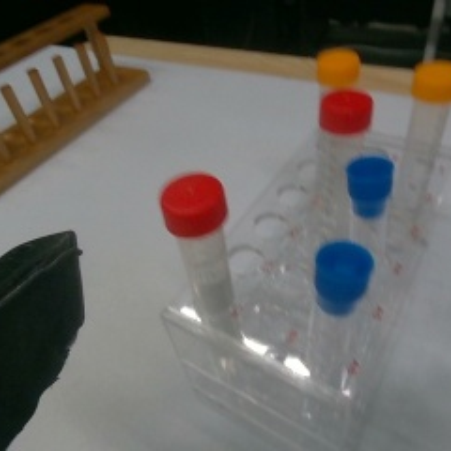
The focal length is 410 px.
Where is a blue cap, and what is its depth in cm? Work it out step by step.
Location: (369, 170)
Edges: (370, 156), (370, 217)
Size in the image = 217 − 156 = 61 px
Physical size ≈ 2.2 cm
Distance from the camera = focal length × physical size ÷ size in the image = 410 × 2.2 ÷ 61 = 14.8 cm
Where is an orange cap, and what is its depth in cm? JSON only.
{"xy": [438, 77], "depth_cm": 17.7}
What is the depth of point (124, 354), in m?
0.233
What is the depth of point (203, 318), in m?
0.160
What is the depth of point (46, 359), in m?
0.072
